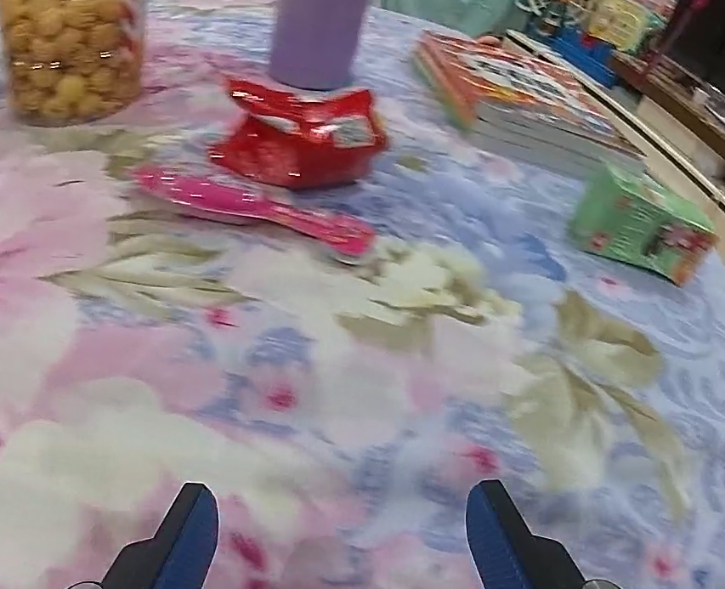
What distance is the spot at pixel (188, 290) from the camera at?
19.2 cm
So which is further, the spot at pixel (159, 216) or the spot at pixel (65, 348)?
the spot at pixel (159, 216)
Give me the depth of the spot at pixel (454, 136).
35.5 cm
Compare the spot at pixel (716, 263) with the spot at pixel (16, 279): which one is closer to the camera?
the spot at pixel (16, 279)
How far is the spot at pixel (650, 524) from where the picture was taken?
16.7 cm
